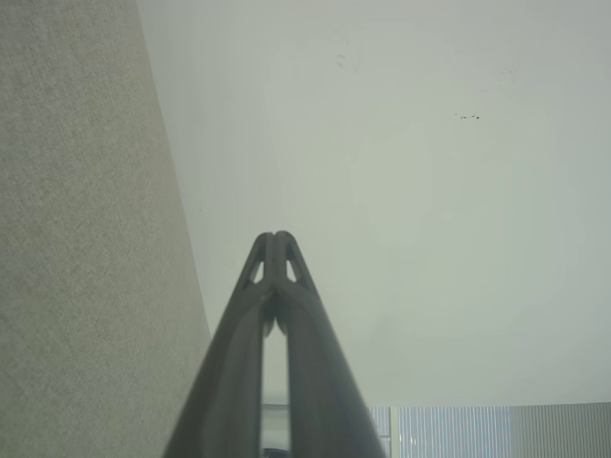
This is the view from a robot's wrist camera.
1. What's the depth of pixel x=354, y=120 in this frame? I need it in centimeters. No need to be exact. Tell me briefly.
Pixel x=354, y=120 is at a depth of 55 cm.
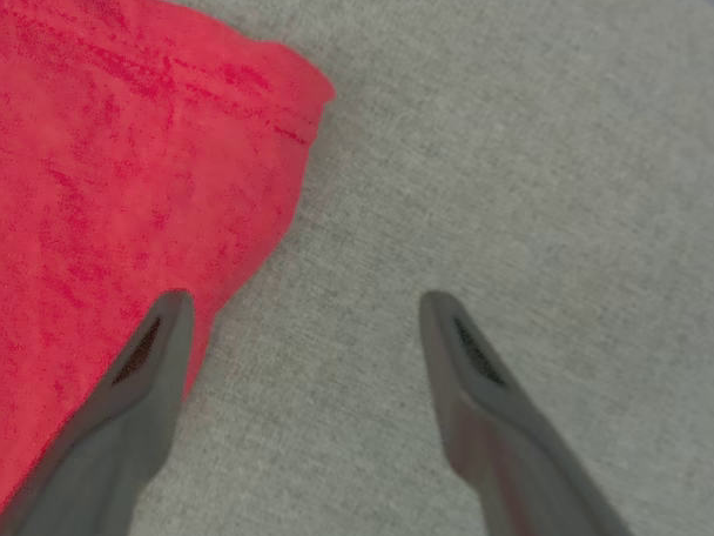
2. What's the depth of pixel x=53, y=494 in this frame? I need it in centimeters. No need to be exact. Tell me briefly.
Pixel x=53, y=494 is at a depth of 6 cm.
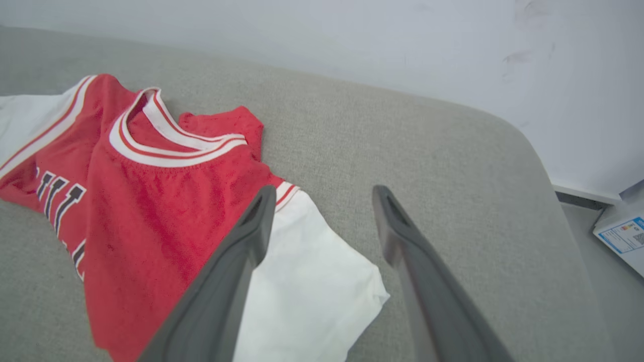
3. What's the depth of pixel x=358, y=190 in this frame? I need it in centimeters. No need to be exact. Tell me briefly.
Pixel x=358, y=190 is at a depth of 25 cm.
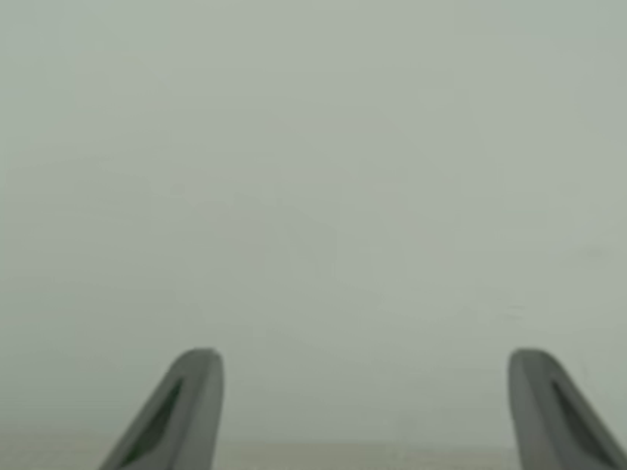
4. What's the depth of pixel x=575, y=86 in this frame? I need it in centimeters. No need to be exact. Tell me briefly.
Pixel x=575, y=86 is at a depth of 53 cm.
